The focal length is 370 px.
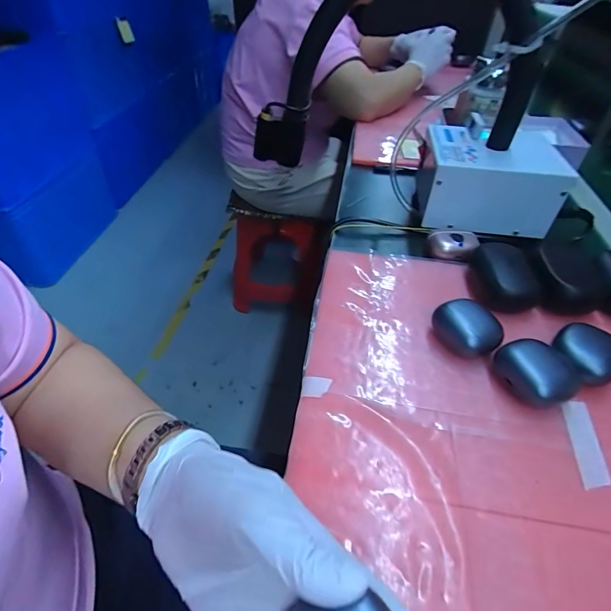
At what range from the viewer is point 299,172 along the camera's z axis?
979 mm

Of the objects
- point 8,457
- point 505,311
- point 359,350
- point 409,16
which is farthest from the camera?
point 409,16

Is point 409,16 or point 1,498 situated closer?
point 1,498

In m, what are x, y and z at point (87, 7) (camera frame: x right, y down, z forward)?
(-0.852, -1.165, 1.440)

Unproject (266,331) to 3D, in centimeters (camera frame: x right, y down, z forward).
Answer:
(-14.0, 9.2, 133.5)

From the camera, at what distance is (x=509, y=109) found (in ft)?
1.383

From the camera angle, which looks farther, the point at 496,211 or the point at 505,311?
the point at 496,211

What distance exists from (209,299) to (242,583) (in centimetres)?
129.4

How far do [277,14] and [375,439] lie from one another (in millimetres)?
846

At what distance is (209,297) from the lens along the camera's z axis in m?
1.414

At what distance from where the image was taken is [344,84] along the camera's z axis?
701 mm

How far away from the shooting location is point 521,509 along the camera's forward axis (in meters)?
0.240

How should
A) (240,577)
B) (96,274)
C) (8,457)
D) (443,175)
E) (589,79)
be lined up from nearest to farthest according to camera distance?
(240,577), (8,457), (443,175), (589,79), (96,274)

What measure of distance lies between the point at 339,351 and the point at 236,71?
78.9cm

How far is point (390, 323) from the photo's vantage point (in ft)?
1.167

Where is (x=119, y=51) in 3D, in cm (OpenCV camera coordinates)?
(-78.5, -107.5, 156.1)

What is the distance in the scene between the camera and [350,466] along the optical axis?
258mm

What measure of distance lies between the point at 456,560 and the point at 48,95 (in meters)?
2.017

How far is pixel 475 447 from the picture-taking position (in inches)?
10.66

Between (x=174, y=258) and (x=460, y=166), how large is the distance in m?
1.467

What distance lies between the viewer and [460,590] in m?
0.209

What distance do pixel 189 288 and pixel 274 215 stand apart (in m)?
0.576

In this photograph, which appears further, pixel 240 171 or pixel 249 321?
pixel 249 321
